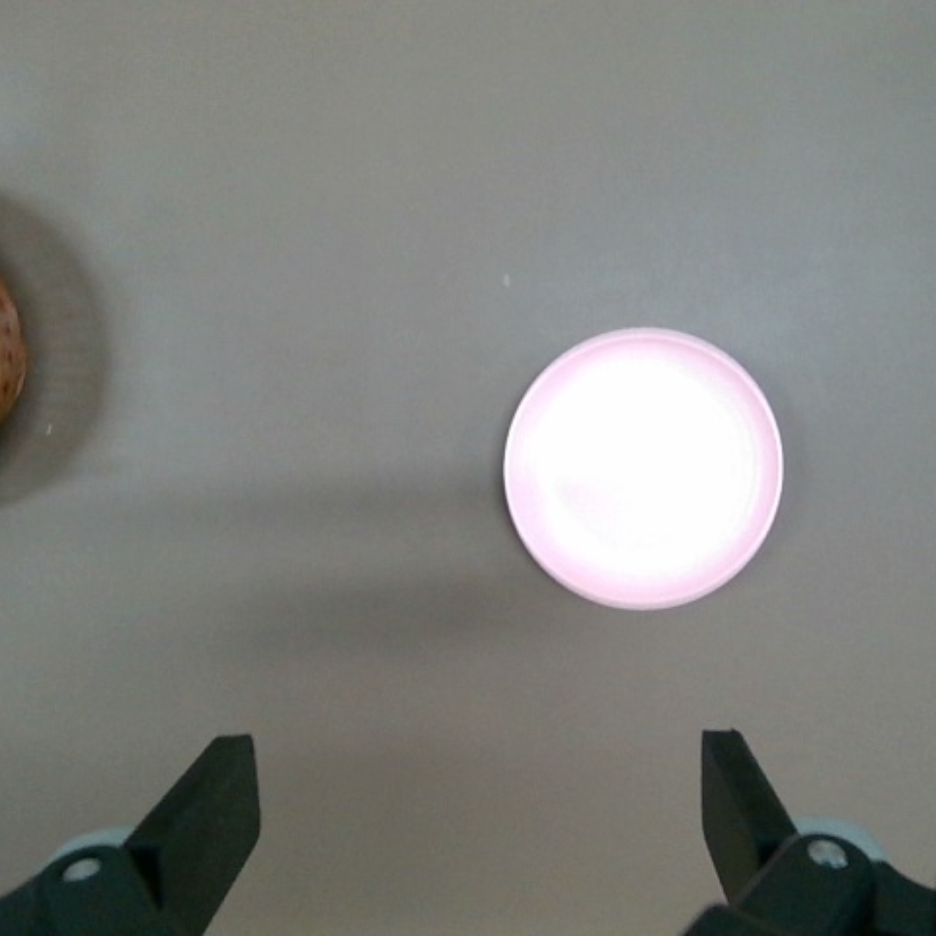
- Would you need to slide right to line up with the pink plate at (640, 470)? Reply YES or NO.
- YES
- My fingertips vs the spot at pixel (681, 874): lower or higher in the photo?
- higher
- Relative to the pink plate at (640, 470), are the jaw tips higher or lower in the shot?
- lower
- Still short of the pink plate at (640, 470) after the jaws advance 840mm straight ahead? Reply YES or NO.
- NO
